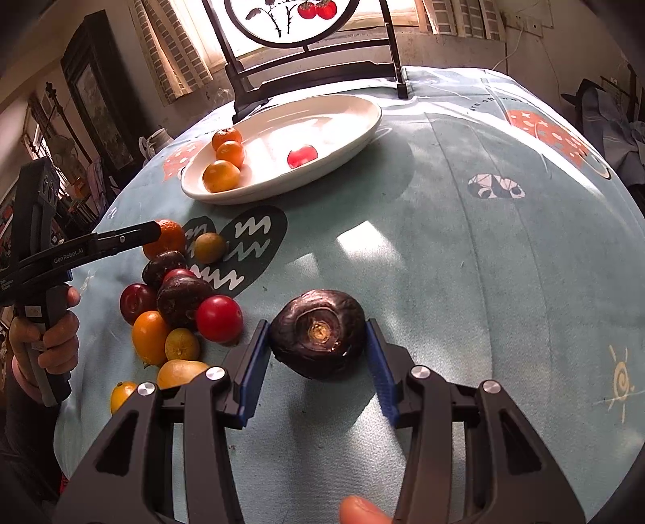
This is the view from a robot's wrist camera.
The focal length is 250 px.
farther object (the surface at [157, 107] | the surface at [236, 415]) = the surface at [157, 107]
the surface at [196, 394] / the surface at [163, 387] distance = 73 millimetres
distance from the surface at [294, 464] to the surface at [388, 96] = 485 millimetres
